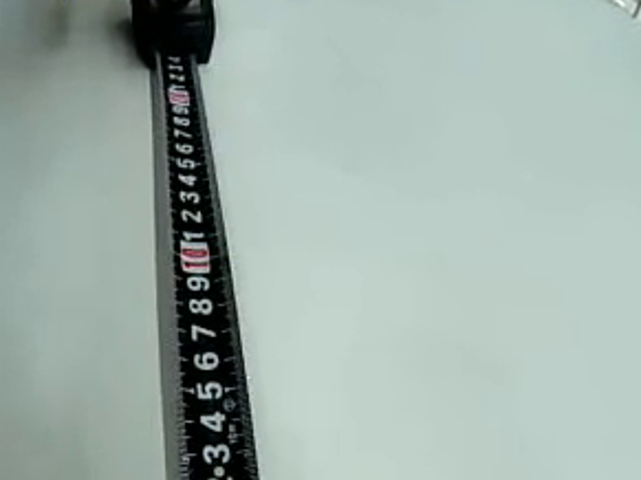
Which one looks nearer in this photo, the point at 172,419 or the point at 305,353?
the point at 172,419

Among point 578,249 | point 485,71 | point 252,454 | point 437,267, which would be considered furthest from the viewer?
point 485,71

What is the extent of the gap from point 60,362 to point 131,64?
0.18m

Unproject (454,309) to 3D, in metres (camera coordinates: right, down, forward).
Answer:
(0.056, 0.026, 0.185)

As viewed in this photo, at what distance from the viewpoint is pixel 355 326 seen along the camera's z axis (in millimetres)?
172

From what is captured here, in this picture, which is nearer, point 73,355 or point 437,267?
point 73,355

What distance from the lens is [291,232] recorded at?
0.19 meters

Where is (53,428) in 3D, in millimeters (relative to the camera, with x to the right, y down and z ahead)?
(-88, 62, 128)

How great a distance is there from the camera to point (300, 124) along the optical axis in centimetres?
22.9

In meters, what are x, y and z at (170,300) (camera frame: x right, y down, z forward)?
(-0.054, 0.022, 0.162)

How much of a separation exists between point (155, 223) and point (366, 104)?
0.435ft

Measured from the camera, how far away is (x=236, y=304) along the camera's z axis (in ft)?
0.55

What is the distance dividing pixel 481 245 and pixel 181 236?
0.432 ft

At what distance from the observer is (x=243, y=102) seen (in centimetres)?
23.2

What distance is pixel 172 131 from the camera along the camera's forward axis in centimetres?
20.3

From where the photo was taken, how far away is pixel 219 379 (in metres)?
0.14

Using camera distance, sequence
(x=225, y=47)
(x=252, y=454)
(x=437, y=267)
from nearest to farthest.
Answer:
(x=252, y=454) < (x=437, y=267) < (x=225, y=47)

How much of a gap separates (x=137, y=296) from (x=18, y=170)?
0.10 metres

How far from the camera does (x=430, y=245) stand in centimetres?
20.0

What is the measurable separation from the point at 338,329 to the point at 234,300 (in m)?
0.04

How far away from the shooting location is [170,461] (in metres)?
0.13

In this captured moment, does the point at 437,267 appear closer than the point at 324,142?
Yes
